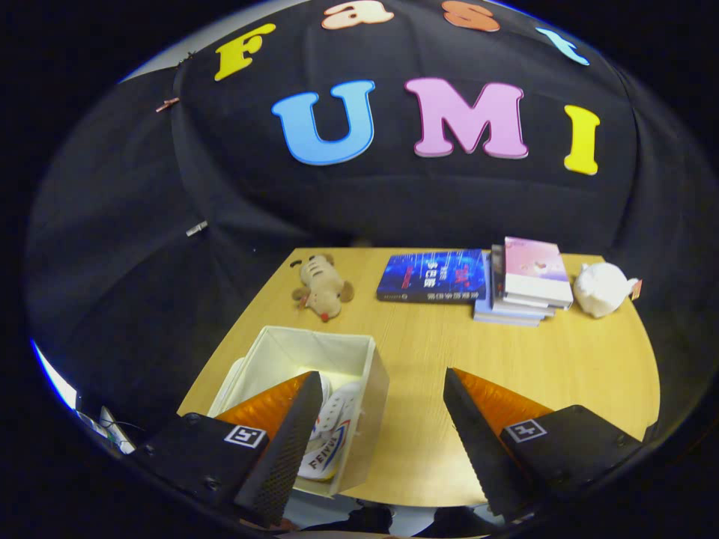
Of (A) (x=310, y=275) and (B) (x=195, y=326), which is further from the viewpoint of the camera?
(B) (x=195, y=326)

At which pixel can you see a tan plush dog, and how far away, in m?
[321, 288], 0.646 m

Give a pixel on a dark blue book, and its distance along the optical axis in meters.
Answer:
(431, 277), 0.605 meters

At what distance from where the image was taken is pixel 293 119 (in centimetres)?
65.2

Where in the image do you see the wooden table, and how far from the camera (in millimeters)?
(535, 374), 353 millimeters

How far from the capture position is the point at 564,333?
0.408 metres

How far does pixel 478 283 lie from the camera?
526 mm

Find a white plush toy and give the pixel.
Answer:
[602, 288]

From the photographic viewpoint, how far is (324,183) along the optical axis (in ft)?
2.656

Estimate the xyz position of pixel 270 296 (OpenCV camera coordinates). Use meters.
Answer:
(-0.297, 0.101, 0.779)

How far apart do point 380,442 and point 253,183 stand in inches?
40.44

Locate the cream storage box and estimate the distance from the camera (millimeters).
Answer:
[355,355], 381 millimeters

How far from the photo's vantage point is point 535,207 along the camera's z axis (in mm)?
663

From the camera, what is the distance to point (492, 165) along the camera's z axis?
623 millimetres

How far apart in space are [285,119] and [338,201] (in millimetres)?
399

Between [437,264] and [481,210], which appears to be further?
[481,210]

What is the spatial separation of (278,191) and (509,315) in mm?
897

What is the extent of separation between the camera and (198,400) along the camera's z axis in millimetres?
449

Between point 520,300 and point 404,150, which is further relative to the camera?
point 404,150

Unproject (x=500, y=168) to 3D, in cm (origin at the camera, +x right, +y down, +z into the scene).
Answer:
(43.2, -37.3, 62.1)

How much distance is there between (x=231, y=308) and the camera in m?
1.067

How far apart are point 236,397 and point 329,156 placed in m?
0.782
